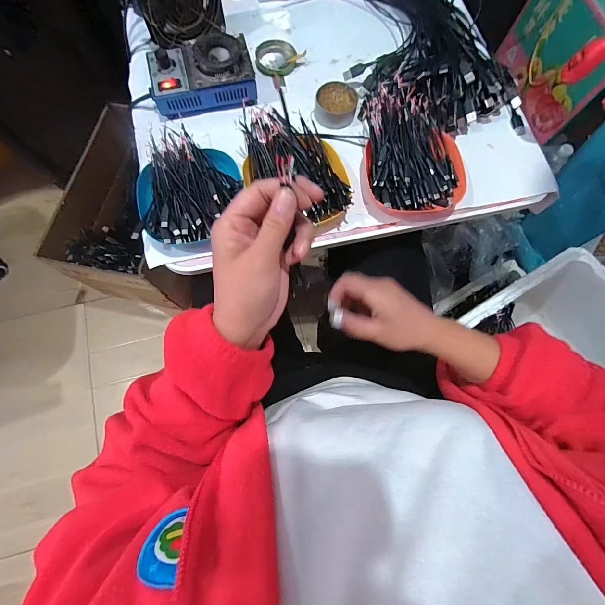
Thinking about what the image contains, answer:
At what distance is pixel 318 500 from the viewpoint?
21.7cm

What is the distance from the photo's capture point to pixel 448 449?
25.4 cm

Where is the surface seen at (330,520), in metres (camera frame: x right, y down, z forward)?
(0.018, 0.137, 0.205)

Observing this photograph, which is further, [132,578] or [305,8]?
[305,8]

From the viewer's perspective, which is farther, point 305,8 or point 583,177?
point 583,177

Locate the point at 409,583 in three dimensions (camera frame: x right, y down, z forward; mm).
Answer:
(57, 150, 174)

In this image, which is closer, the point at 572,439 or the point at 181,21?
the point at 572,439

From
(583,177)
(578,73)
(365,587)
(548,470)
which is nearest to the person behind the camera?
(365,587)

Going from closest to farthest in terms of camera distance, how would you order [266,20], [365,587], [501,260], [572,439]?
[365,587] → [572,439] → [266,20] → [501,260]

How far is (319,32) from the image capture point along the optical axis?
555mm

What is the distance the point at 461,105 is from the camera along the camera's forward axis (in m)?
0.482

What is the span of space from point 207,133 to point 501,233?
0.687 m

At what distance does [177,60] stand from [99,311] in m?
0.711

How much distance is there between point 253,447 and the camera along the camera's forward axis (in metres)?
0.262

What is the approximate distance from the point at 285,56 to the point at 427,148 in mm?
282

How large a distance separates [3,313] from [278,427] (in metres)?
1.036

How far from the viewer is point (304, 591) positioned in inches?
6.70

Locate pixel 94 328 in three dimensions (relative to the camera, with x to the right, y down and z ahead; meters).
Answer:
(-0.590, 0.074, 0.919)

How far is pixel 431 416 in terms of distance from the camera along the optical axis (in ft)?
0.934

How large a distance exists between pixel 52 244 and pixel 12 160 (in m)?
0.486

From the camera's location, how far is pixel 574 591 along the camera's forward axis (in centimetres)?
16.0

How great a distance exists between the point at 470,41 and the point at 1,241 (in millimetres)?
1258

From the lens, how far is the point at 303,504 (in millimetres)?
213
